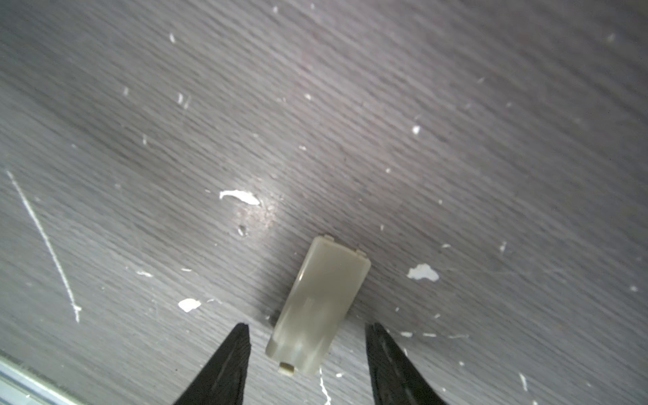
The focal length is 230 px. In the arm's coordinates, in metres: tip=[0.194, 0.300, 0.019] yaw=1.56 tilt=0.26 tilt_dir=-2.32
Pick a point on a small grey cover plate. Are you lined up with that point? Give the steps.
Small grey cover plate: at (317, 304)
Going straight down, the gripper lands at: (306, 334)
Offset right in the image ~ 0.004 m
Offset up in the image ~ 0.013 m
Image right, in the arm's axes = (cos(yaw), sin(yaw)) = (cos(1.56), sin(1.56)) = (0.011, 1.000)
Image up, in the arm's axes = (-sin(yaw), cos(yaw)) = (-1.000, 0.011)
Move = offset right * image right + offset up * image up = 0.004 * (0.011, 1.000) + 0.013 * (-1.000, 0.011) = (-0.013, 0.004) m
New position = tip + move = (0.194, 0.300) + (-0.013, 0.004) = (0.181, 0.304) m
Length of the move = sqrt((-0.013)**2 + 0.004**2) = 0.014 m
Lined up (within 0.02 m)? 0.014 < 0.02, so yes
